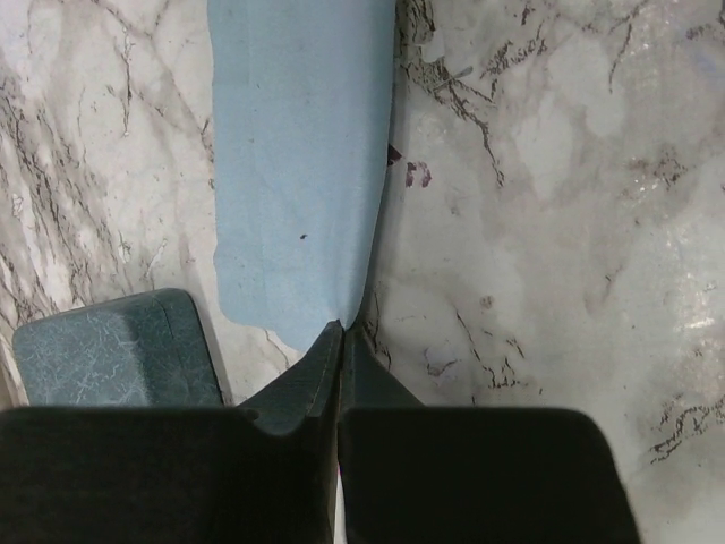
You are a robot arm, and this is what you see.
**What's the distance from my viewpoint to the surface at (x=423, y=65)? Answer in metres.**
The depth is 0.130 m.

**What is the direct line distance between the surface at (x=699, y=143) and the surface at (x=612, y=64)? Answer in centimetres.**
They're about 3.0 cm apart.

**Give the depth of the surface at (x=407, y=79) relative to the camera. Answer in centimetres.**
It's 13.2 cm away.

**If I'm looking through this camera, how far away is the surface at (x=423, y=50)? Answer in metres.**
The depth is 0.129 m.

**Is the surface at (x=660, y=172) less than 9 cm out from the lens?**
No

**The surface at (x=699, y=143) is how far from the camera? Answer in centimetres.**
I'd say 11.0 cm.

